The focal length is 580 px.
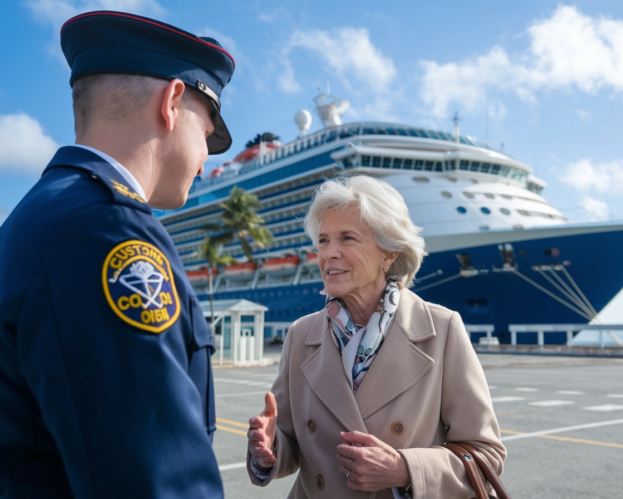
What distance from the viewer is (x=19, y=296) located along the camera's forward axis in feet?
3.46

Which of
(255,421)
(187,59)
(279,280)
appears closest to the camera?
(187,59)

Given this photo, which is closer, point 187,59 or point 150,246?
point 150,246

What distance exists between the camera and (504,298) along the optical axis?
26500 millimetres

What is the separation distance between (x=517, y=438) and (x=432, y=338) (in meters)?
4.85

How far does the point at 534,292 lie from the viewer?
84.3 feet

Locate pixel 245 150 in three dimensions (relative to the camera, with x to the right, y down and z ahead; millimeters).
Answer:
(-5846, -8757, 51031)

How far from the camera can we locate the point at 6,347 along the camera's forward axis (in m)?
1.09

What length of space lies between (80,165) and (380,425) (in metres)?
1.54

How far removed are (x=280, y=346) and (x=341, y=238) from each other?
32289mm

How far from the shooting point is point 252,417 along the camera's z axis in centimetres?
220

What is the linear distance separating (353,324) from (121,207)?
1.56 metres

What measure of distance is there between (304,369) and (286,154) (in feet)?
134

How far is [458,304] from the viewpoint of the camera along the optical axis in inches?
1105

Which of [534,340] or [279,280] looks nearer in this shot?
[534,340]

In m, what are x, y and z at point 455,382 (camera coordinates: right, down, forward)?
(0.57, 0.52, 2.27)

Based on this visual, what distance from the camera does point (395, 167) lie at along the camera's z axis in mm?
32094

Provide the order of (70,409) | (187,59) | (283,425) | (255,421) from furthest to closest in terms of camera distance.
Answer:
(283,425)
(255,421)
(187,59)
(70,409)

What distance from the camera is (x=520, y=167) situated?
32.6 metres

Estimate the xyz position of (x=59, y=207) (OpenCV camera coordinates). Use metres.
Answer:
(-0.49, -0.08, 1.11)

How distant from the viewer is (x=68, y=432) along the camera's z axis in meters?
1.01

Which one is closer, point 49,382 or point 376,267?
point 49,382

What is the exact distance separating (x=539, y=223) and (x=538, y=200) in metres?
2.81
